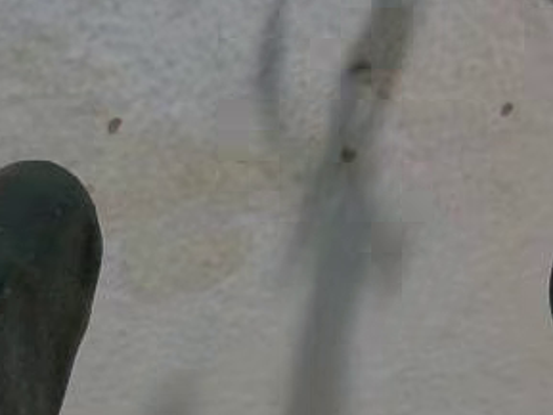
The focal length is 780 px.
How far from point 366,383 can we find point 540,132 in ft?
0.33

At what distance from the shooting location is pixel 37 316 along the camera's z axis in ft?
0.26

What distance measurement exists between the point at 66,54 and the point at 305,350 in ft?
0.39

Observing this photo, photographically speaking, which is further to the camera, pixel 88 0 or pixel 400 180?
pixel 400 180

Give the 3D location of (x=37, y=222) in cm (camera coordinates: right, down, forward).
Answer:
(-2.6, 0.2, 8.6)

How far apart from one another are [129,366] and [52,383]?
14.3cm

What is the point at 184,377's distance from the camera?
235 millimetres

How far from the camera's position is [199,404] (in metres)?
0.24

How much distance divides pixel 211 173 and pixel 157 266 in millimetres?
31

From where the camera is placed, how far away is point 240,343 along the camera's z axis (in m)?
0.23

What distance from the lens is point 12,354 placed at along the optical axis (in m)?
0.07

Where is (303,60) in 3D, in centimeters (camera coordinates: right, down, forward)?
(0.7, -3.8, 19.6)

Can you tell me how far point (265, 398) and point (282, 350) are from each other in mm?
19

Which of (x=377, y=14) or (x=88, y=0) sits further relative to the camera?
(x=377, y=14)

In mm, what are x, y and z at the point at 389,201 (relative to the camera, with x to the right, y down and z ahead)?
(33, -2, 227)

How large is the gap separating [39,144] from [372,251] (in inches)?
4.03

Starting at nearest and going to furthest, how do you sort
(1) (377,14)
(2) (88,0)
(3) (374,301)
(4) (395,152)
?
(2) (88,0), (1) (377,14), (4) (395,152), (3) (374,301)

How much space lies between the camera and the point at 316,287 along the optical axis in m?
0.23

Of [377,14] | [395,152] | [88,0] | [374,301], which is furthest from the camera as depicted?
[374,301]

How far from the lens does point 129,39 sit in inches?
7.01

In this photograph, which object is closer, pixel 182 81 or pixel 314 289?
pixel 182 81

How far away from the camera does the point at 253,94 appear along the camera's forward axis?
196 mm

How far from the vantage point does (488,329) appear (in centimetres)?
26.1
